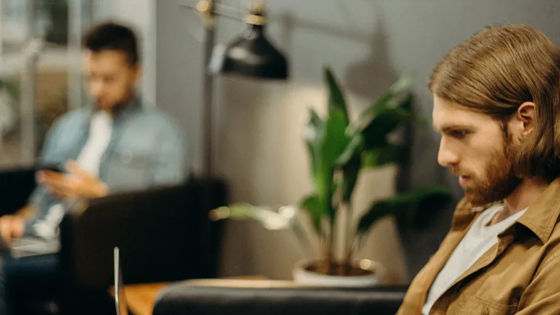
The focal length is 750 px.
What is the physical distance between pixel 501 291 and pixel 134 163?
1993mm

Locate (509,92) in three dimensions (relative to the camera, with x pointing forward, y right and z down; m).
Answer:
(1.24, 0.38, -0.11)

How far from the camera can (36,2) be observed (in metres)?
4.13

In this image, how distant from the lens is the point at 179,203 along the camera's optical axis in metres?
2.86

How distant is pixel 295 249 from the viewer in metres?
2.70

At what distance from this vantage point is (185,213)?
2.90 m

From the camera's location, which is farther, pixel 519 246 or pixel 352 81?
pixel 352 81

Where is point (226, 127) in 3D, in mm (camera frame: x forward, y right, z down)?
(3134, -224, -126)

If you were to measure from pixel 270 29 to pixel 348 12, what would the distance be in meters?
0.51

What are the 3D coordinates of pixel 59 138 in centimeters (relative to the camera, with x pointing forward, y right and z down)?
(324, -96, -8)

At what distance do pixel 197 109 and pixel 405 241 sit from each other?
143cm

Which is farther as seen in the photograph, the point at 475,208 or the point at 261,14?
the point at 261,14

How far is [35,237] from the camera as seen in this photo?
280 centimetres

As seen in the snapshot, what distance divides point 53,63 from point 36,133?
1.34ft

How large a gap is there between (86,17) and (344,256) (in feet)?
8.18

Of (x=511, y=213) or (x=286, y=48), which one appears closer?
(x=511, y=213)

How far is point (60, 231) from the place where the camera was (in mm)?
2392

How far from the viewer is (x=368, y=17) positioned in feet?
7.39

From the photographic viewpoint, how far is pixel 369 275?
2069 mm

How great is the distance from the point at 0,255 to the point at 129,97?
2.89 feet

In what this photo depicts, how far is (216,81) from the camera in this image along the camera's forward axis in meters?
3.19

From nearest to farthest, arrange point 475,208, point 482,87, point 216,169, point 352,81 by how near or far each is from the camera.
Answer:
1. point 482,87
2. point 475,208
3. point 352,81
4. point 216,169

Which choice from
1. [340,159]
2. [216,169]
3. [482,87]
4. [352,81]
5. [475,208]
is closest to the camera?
[482,87]
